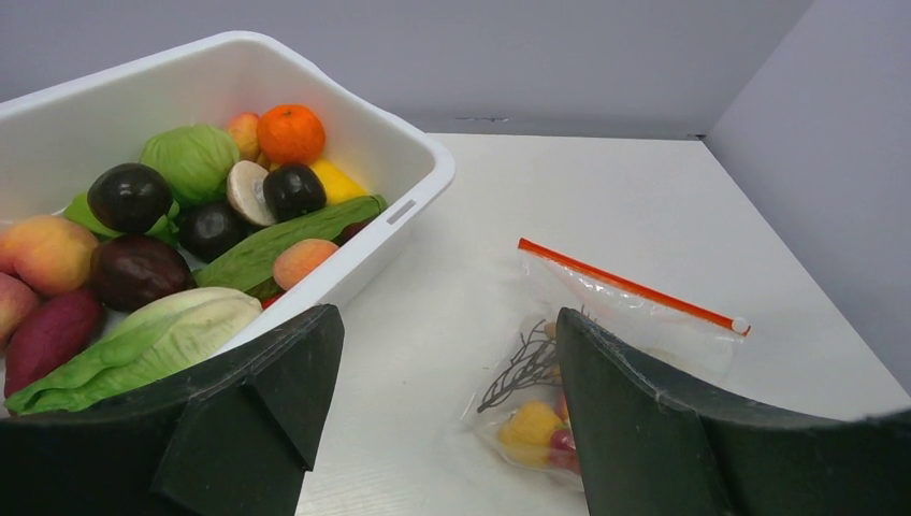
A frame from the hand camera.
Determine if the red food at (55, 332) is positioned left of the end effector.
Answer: yes
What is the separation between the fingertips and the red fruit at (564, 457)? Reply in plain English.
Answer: The red fruit at (564, 457) is located 13.0 in from the end effector's fingertips.
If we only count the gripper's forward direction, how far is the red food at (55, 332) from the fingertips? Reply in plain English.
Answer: Along the gripper's pointing direction, the red food at (55, 332) lies ahead of the fingertips by 4.3 in.
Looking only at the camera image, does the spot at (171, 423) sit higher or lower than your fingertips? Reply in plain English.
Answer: The spot at (171, 423) is lower in the camera image.
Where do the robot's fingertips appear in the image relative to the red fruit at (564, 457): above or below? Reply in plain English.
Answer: The robot's fingertips appear above the red fruit at (564, 457) in the image.
